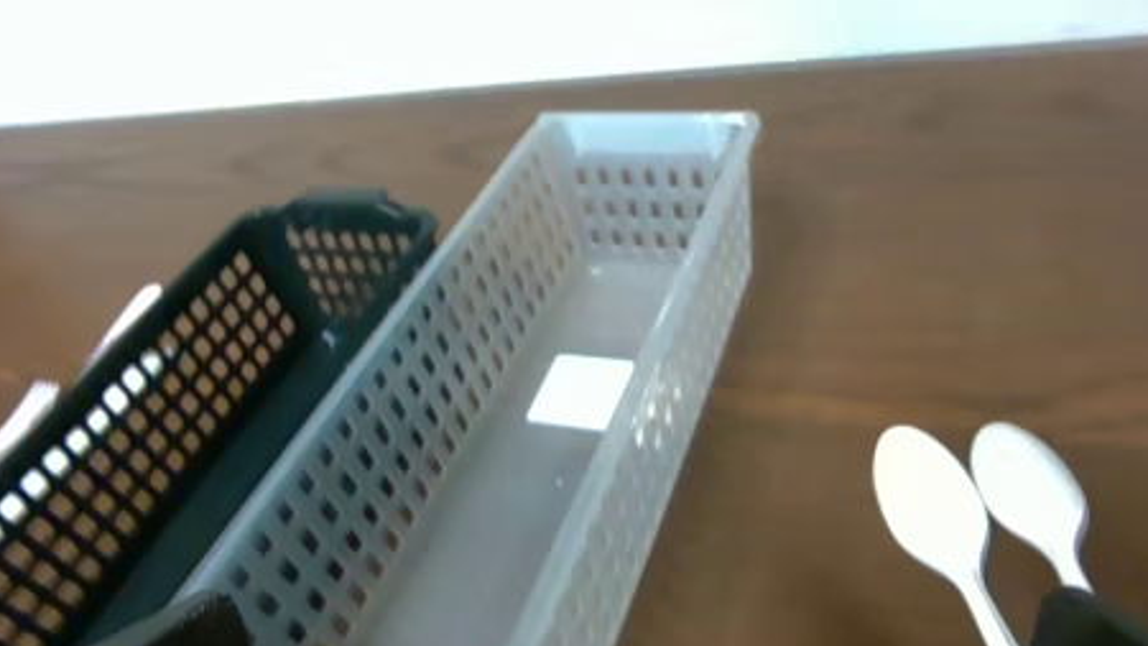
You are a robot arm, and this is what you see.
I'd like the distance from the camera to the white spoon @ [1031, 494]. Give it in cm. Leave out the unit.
32.8
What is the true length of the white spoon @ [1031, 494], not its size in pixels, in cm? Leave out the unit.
5.8
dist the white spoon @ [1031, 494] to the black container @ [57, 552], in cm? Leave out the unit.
41.4
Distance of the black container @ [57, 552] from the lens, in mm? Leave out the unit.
360
